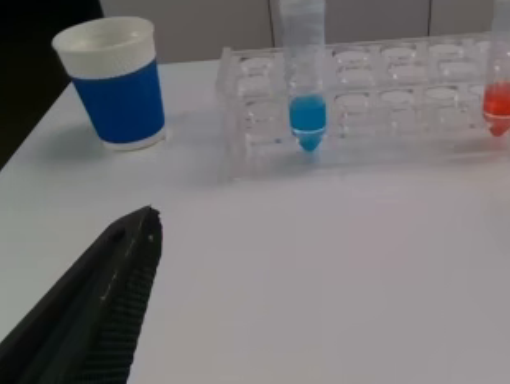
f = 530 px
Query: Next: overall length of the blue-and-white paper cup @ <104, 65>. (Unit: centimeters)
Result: Approx. 10.9 centimeters
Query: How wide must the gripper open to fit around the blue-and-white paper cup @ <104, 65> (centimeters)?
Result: Approx. 6.4 centimeters
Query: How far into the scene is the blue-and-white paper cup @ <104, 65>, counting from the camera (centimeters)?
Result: Approx. 40.2 centimeters
